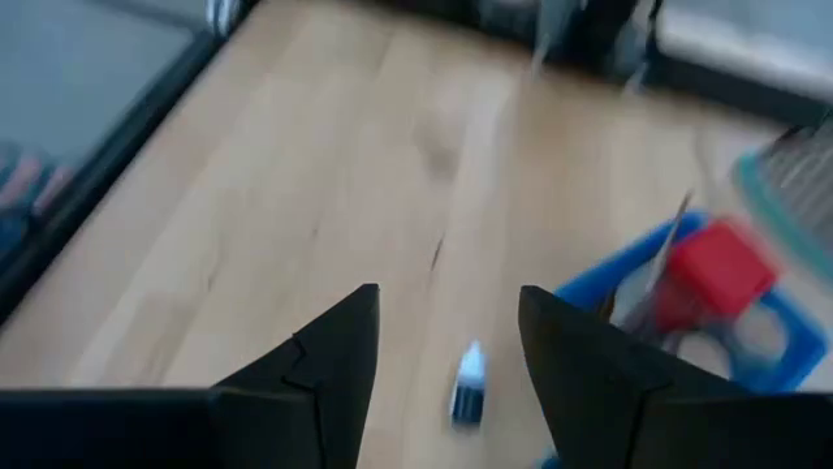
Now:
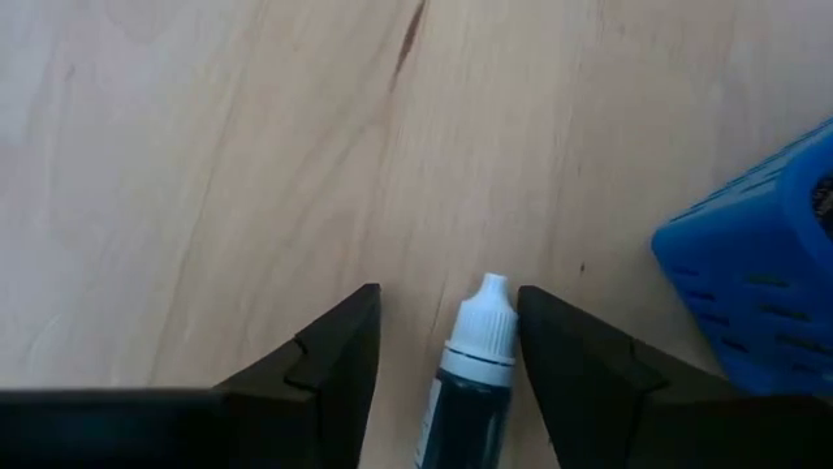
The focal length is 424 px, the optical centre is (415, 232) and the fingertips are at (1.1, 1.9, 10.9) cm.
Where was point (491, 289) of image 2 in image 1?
[475, 347]
